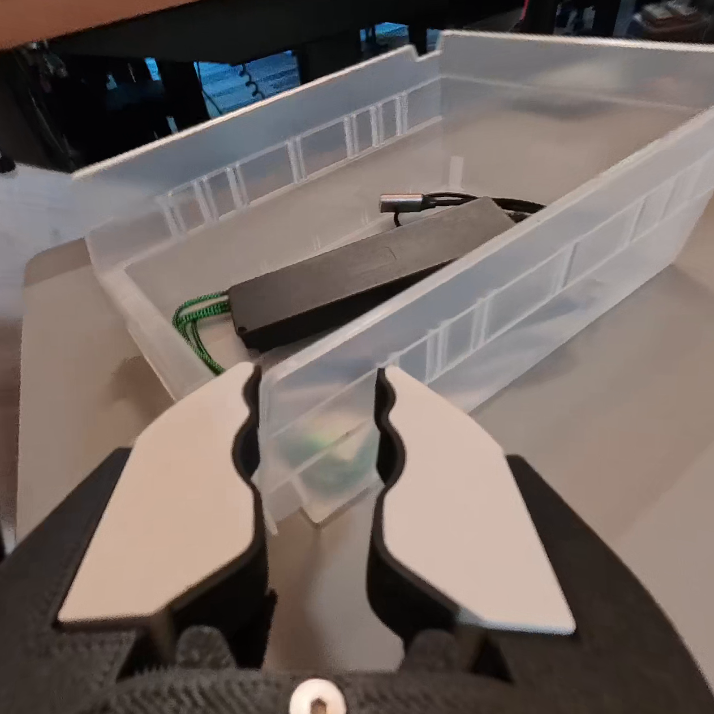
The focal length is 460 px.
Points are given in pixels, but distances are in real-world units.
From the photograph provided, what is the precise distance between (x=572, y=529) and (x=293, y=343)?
0.713 ft

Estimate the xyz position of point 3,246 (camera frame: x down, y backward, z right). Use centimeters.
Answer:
(-10.8, -43.5, -35.5)

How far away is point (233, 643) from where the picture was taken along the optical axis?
157 millimetres

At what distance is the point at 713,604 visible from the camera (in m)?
0.159

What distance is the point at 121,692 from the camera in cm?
4.6

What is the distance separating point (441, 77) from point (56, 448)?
1.157 feet

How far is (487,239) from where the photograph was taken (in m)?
0.277

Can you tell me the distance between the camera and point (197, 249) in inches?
12.26

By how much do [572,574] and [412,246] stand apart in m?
0.237

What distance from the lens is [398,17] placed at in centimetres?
52.0

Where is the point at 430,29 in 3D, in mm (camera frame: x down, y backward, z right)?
(-424, -648, 89)

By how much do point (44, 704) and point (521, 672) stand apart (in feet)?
0.191

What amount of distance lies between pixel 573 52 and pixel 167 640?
33.7 centimetres

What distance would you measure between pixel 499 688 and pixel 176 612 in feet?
0.140

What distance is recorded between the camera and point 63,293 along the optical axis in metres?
0.352

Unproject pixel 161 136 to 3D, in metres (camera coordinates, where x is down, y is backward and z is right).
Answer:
(-0.803, -1.699, -0.734)

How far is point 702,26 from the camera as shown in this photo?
1.522 ft

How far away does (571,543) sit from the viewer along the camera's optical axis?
7.6 centimetres
